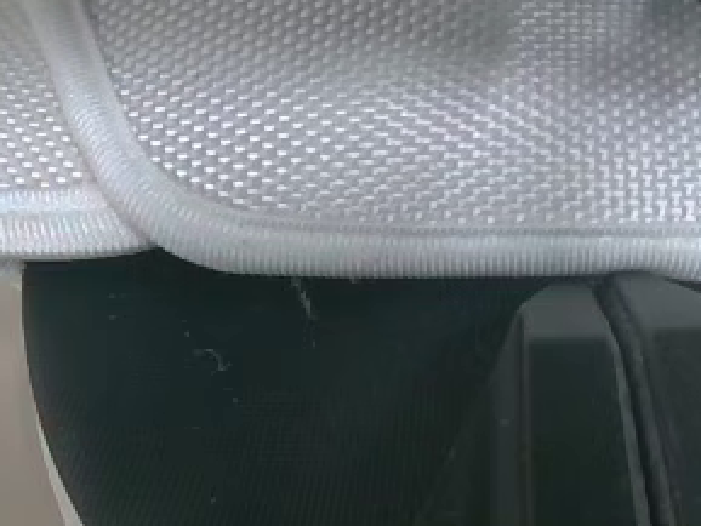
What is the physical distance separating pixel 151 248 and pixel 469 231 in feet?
0.119

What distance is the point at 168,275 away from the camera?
0.110 metres

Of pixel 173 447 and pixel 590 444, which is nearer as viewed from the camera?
pixel 590 444

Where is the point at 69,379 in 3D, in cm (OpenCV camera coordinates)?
(-2.9, 1.2, 10.5)

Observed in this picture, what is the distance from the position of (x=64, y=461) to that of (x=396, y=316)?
3.5cm

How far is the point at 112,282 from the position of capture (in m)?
0.111

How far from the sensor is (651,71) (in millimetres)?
100

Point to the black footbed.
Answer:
(272, 464)

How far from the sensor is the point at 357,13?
0.356ft

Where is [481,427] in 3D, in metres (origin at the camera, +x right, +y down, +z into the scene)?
(0.010, 0.013, 0.073)

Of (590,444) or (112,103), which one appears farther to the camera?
(112,103)

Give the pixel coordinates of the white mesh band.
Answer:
(396, 78)

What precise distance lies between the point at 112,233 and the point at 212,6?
29 millimetres

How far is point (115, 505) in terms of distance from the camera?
9.5cm

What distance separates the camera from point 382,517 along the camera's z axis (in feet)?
0.308

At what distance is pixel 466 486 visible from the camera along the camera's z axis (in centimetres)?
6.8

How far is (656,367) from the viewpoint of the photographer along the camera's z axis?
0.220 feet
